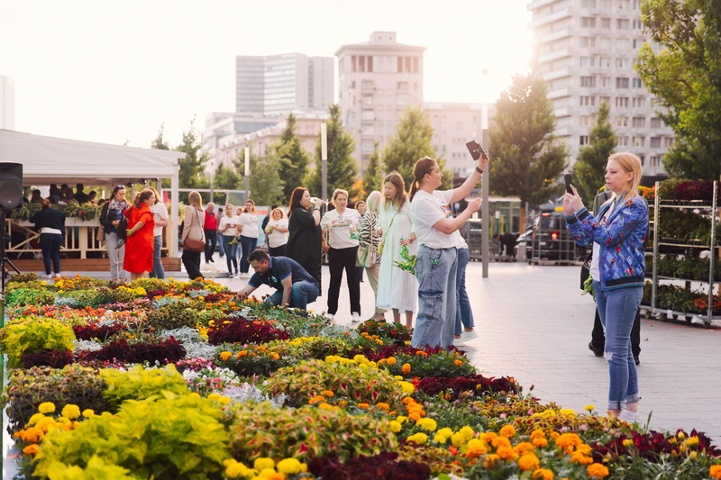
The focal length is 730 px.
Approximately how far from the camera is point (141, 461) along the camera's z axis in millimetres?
2672

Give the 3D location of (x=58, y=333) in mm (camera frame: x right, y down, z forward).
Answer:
(-2281, 707, 5480)

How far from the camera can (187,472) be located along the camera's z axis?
111 inches

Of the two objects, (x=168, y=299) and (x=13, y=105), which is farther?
(x=13, y=105)

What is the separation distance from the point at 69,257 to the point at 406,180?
27.9 metres

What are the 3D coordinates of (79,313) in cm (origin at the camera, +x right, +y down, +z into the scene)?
(-293, 77, 759)

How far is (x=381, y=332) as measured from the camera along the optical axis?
6207 millimetres

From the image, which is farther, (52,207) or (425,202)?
(52,207)

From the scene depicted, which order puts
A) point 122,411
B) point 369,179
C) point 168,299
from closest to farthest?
point 122,411 < point 168,299 < point 369,179

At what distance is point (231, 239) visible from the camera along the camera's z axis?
18.0 meters

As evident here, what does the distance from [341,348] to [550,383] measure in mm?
2060

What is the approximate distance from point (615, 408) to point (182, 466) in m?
3.19

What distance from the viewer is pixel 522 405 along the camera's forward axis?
410 centimetres

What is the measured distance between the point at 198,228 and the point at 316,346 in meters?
9.28

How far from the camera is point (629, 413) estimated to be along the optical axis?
4.83 m

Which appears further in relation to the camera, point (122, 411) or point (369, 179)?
point (369, 179)

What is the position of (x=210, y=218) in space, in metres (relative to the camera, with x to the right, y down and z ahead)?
(-4.28, -0.62, 20.72)

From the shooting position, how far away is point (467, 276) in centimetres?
1936

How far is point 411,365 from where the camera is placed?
4.99 meters

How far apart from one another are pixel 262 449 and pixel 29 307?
5.81 m

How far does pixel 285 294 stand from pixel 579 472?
5411 mm

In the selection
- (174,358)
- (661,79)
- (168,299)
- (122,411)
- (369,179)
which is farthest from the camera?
(369,179)

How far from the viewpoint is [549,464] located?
10.1 feet
